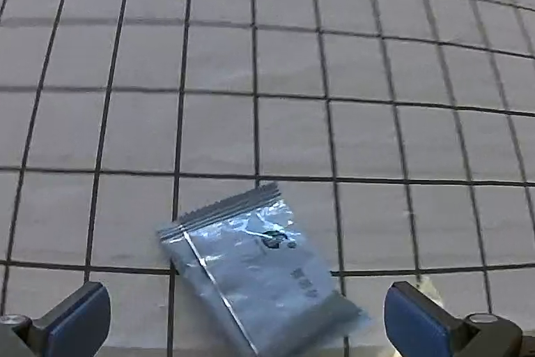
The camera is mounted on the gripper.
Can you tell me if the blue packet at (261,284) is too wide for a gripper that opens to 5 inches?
no
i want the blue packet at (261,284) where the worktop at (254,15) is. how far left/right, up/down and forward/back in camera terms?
0.1 inches left / 5.4 inches up / 3.4 inches forward
